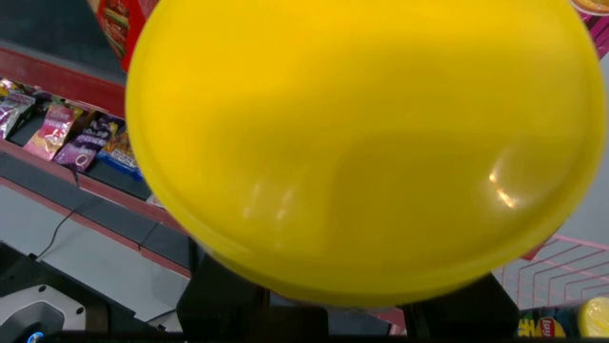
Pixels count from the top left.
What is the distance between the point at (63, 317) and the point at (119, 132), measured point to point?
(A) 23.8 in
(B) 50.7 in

A

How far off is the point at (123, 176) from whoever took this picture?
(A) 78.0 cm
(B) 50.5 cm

A

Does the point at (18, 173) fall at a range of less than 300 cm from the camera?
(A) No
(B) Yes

B

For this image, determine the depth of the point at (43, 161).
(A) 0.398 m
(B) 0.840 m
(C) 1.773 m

B

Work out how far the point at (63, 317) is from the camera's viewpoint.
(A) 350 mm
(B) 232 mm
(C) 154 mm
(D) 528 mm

A

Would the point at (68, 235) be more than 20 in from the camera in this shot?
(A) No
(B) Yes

B

